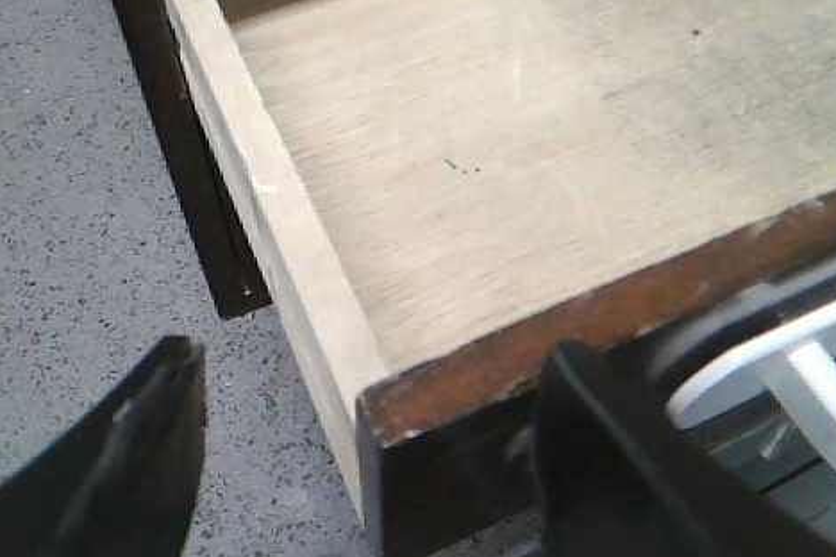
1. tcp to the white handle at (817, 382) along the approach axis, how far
3.1 cm
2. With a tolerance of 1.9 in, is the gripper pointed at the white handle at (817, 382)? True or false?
false
